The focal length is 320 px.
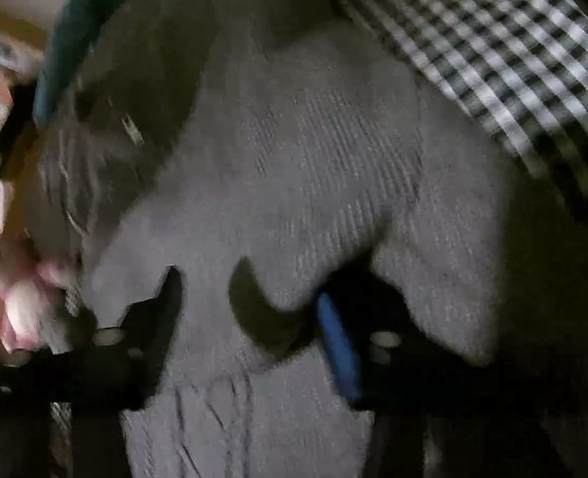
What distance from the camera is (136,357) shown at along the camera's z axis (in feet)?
0.236

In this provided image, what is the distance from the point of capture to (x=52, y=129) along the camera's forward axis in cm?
59.5

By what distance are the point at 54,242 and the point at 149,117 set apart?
0.463 m

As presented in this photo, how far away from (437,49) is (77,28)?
2.710 ft

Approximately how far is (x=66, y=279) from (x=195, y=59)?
1.705 ft

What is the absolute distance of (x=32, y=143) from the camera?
0.769 meters

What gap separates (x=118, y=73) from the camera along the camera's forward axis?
294 mm

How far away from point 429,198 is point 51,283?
2.290ft

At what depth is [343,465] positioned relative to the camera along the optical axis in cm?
10.4

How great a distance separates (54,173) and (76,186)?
5.83 inches

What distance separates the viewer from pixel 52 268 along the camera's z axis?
0.530m

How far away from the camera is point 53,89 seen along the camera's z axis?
0.593 metres

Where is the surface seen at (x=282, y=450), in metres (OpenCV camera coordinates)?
(-0.001, 0.099, 0.125)

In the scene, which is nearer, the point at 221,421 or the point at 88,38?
the point at 221,421

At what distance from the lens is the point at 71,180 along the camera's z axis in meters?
0.426

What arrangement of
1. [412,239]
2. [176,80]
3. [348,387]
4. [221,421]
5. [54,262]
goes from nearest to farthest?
[348,387] → [412,239] → [221,421] → [176,80] → [54,262]

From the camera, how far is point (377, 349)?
72 mm

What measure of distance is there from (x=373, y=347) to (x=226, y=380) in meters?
0.122

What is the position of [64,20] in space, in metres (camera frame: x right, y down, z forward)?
(-0.563, -0.542, 0.504)

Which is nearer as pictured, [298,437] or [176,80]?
[298,437]

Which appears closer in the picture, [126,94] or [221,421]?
[221,421]

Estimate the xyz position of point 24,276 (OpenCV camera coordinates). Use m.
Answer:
(-0.569, 0.103, 0.506)

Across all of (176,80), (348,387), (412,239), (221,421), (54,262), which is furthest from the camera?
(54,262)
